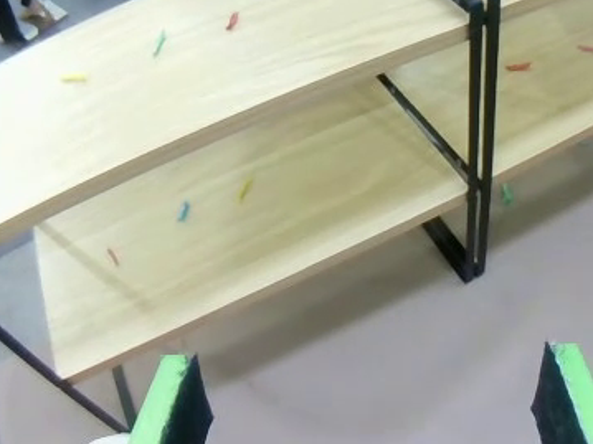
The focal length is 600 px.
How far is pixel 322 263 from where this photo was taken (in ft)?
1.659

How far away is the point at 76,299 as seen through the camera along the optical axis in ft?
1.730

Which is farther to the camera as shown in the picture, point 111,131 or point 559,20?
point 559,20

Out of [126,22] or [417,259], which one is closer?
[126,22]

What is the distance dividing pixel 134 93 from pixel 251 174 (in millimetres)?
196

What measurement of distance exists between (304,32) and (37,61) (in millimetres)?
232

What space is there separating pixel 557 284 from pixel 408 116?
24.6cm

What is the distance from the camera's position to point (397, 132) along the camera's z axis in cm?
57.6

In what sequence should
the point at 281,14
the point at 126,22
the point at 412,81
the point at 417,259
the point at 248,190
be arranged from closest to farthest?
the point at 281,14, the point at 126,22, the point at 248,190, the point at 412,81, the point at 417,259

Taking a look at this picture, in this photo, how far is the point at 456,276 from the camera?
0.640 metres

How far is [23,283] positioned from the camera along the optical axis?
159.2 centimetres

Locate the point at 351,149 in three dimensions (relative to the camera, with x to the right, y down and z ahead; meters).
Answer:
(0.052, -0.070, 0.574)

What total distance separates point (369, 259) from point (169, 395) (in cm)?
56.6

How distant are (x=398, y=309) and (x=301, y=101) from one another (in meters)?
0.326

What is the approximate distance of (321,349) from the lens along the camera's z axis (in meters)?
0.624

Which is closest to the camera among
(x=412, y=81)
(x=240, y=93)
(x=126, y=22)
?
(x=240, y=93)

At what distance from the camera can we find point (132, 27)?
1.485 ft

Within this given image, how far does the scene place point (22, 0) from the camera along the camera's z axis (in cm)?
231.2

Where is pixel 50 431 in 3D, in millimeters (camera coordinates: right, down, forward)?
(-286, 239, 621)

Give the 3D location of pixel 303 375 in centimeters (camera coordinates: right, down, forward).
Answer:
(0.5, 16.0, 61.1)

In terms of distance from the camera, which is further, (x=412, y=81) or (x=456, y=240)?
(x=456, y=240)

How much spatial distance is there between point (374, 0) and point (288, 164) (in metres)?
0.209

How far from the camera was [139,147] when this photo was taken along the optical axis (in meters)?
0.367
